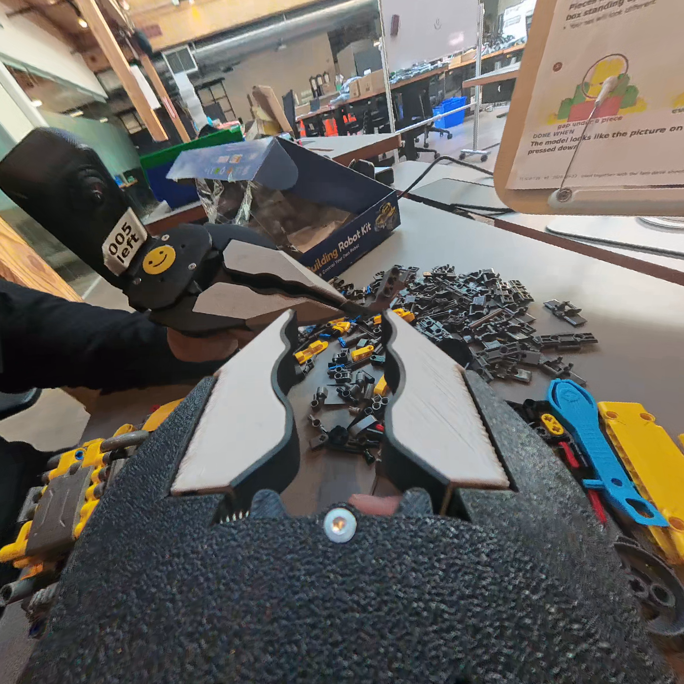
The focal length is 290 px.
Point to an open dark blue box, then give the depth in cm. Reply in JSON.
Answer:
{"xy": [333, 222], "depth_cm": 41.7}

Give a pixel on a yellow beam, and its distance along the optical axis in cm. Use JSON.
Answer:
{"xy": [651, 455], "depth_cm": 15.4}

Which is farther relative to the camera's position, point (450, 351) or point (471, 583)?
point (450, 351)

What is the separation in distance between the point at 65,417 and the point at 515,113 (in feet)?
7.351

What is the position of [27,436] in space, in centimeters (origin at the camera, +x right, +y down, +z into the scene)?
(-167.0, 50.5, 152.6)

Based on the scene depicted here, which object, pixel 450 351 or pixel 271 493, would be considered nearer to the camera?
pixel 271 493

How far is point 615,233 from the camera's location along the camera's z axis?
1.061 ft

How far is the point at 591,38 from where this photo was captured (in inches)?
9.78

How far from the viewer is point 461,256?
14.95 inches

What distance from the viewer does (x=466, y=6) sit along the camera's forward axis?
2365mm

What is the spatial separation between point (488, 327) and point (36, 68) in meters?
7.050

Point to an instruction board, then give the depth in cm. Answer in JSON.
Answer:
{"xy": [592, 111], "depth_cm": 25.6}

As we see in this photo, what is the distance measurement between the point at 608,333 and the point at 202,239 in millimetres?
327

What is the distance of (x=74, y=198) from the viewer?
15.1 centimetres

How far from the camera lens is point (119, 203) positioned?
17.9 centimetres

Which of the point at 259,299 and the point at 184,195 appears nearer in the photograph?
the point at 259,299

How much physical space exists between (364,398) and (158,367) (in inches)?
9.93

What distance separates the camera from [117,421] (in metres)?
0.313

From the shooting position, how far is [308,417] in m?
0.243

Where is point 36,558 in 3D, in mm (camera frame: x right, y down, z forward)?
(-145, 103, 137)
